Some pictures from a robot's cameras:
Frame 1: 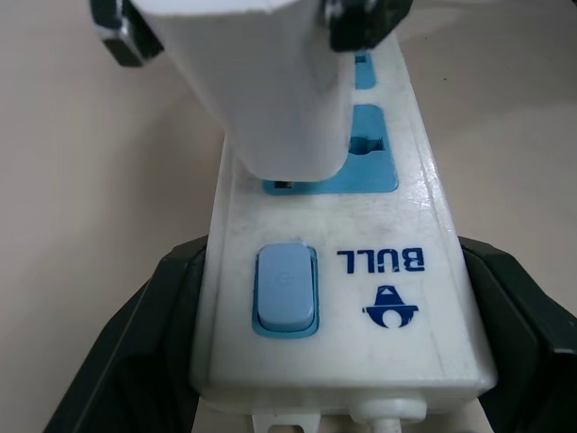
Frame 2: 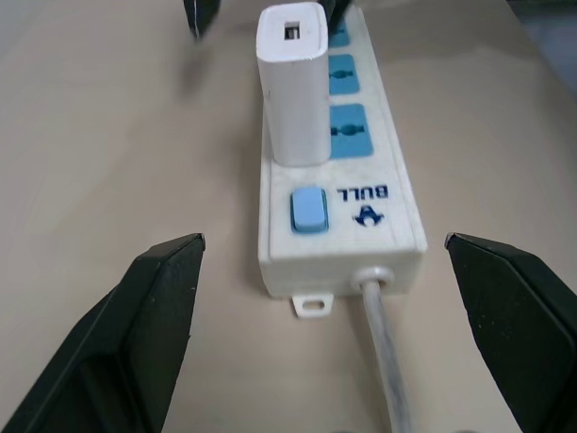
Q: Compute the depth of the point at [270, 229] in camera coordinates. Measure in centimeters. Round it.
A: approx. 15 centimetres
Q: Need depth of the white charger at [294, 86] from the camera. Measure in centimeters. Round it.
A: approx. 14 centimetres
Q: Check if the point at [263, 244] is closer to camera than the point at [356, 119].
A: yes
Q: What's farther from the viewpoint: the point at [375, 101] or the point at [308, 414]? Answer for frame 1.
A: the point at [375, 101]
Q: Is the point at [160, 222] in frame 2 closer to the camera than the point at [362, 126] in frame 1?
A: no
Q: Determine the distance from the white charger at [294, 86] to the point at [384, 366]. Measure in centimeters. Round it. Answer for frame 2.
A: approx. 11 centimetres
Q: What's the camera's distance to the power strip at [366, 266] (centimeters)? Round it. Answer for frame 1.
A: approx. 8 centimetres
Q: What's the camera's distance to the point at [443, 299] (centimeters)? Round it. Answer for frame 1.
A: approx. 7 centimetres
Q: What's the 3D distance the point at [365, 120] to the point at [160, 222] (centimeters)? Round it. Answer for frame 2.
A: approx. 12 centimetres
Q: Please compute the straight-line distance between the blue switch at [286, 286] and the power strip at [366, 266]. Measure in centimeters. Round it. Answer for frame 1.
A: approx. 2 centimetres
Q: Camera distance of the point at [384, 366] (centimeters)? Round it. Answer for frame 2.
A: approx. 13 centimetres
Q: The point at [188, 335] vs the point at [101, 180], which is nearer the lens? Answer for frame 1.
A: the point at [188, 335]
